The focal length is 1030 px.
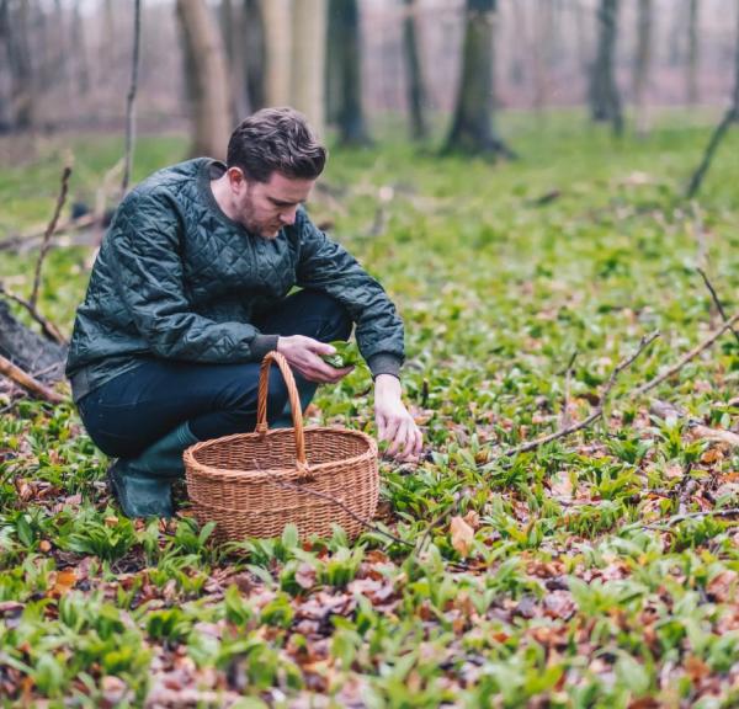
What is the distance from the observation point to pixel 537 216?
37.7 ft

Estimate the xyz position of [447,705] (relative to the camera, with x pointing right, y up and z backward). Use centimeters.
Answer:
(20, -91, -265)

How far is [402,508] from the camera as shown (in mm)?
3855

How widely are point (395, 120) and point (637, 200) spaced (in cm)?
2198

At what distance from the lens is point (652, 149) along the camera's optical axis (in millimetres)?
18375

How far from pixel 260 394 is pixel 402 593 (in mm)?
909

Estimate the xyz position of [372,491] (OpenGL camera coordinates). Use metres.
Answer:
(0.01, -0.48, -3.60)

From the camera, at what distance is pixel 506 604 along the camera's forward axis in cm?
313

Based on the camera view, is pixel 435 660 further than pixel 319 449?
No

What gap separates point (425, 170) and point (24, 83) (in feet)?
30.5

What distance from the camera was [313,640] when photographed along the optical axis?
3006 mm

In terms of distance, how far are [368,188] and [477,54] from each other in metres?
4.82

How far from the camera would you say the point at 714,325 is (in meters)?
6.30

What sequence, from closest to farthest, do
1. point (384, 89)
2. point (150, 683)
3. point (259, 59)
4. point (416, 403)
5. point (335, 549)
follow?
point (150, 683) < point (335, 549) < point (416, 403) < point (259, 59) < point (384, 89)

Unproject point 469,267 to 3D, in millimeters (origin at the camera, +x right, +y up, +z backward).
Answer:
(858, 742, -8766)

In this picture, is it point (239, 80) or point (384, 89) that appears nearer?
point (239, 80)

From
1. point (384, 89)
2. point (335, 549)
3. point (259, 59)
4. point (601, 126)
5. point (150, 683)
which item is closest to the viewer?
point (150, 683)

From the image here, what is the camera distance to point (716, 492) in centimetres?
395

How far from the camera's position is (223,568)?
11.6ft

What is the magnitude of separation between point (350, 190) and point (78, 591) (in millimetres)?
11225

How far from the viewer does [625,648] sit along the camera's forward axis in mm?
2824

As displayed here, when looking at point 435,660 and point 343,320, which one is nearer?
point 435,660

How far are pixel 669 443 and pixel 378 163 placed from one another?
13.8 m
